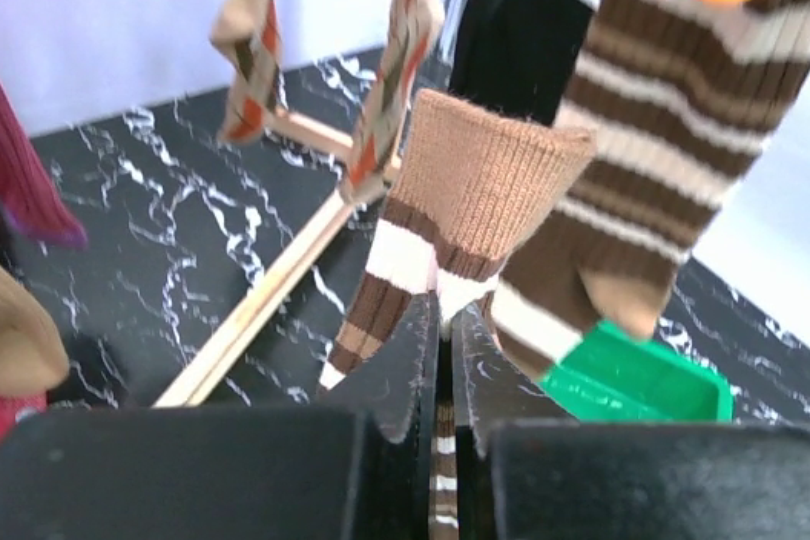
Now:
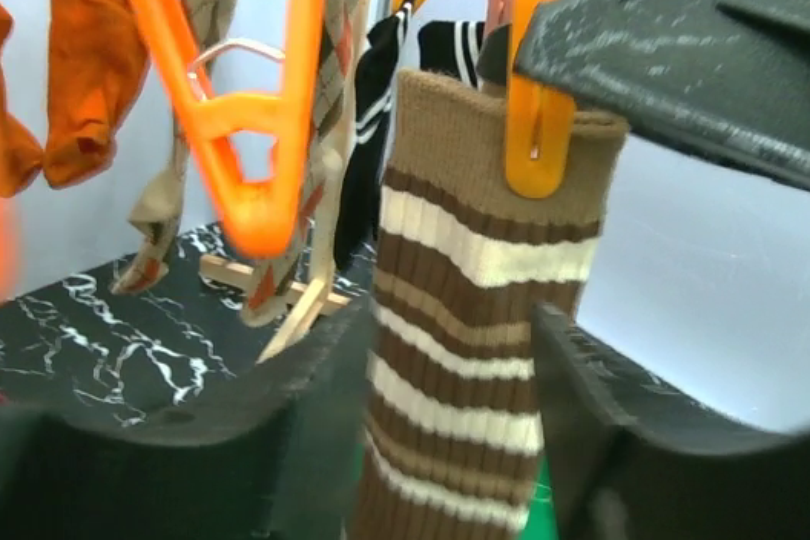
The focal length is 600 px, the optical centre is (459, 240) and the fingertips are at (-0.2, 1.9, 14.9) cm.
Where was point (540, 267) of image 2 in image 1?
[781, 36]
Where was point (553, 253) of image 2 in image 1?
[794, 20]
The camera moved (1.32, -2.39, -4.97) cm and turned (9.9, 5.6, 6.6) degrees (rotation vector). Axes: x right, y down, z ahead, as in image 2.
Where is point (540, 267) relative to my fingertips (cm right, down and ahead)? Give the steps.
Same point in image 1: (781, 36)
Lens distortion: small
With the camera's turn undone = (781, 36) rotated by (-9.9, -5.6, -6.6) degrees = (679, 123)
Shift in y = 123 − 267 = -144 px
Pixels from centre = 123 − 240 = -117 px
Depth = (focal length × move down − pixels from centre × move ahead) ÷ shift = (600 × (-2.39) − (-117) × (-4.97)) ÷ (-144) = (-1434 − 581.49) ÷ (-144) = -2015.49 ÷ (-144) = 14.0 cm
Right of the camera = (x − centre x) × depth ÷ focal length = (540 − 459) × 14.0 ÷ 600 = 1.9 cm
Down from the camera = (y − centre y) × depth ÷ focal length = (267 − 240) × 14.0 ÷ 600 = 0.6 cm
From the fingertips = (right, down, depth) − fingertips = (1.9, 0.6, 14.0) − (-0.2, 1.9, 14.9) = (2.1, -1.3, -0.9) cm
Between the fingers? maybe
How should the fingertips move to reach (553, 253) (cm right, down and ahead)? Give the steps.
Same point in image 1: (794, 20)
Lens distortion: small
With the camera's turn undone = (794, 20) rotated by (-9.9, -5.6, -6.6) degrees = (688, 109)
Shift in y = 109 − 253 = -144 px
Pixels from centre = 109 − 240 = -131 px
Depth = (focal length × move down − pixels from centre × move ahead) ÷ shift = (600 × (-2.39) − (-131) × (-4.97)) ÷ (-144) = (-1434 − 651.07) ÷ (-144) = -2085.07 ÷ (-144) = 14.5 cm
Right of the camera = (x − centre x) × depth ÷ focal length = (553 − 459) × 14.5 ÷ 600 = 2.3 cm
Down from the camera = (y − centre y) × depth ÷ focal length = (253 − 240) × 14.5 ÷ 600 = 0.3 cm
From the fingertips = (right, down, depth) − fingertips = (2.3, 0.3, 14.5) − (-0.2, 1.9, 14.9) = (2.5, -1.6, -0.4) cm
Between the fingers? maybe
